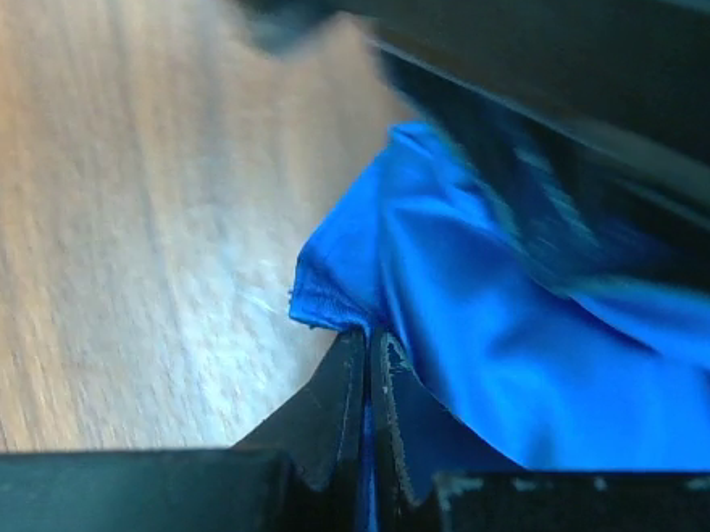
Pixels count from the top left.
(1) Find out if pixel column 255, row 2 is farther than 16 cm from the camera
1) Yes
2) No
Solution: 2) No
